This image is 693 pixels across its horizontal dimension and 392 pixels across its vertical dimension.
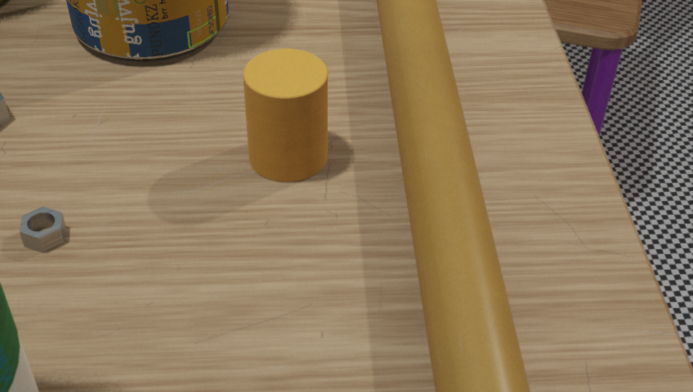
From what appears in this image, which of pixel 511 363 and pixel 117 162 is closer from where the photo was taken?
pixel 511 363

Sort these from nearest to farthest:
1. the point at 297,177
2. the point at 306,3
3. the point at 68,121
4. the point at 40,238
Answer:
the point at 40,238 → the point at 297,177 → the point at 68,121 → the point at 306,3

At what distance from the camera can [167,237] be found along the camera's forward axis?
0.30 m

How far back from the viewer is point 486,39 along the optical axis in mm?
394

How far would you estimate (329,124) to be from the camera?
1.149 feet

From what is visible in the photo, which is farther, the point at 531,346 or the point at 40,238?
the point at 40,238

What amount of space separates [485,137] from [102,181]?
140mm

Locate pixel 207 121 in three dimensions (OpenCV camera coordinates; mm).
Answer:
(-52, -28, 350)

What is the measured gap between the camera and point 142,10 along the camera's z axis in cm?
35.7

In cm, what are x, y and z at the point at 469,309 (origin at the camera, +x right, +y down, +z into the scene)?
(3.3, 3.1, 25.2)

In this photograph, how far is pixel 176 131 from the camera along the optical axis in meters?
0.34

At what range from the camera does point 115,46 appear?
1.212ft

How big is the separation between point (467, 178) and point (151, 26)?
0.15 m

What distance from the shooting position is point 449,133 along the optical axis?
307 millimetres

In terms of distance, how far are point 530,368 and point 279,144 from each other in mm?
112

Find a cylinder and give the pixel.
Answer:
[286,113]

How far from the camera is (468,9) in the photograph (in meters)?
0.41

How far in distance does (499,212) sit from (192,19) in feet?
0.48
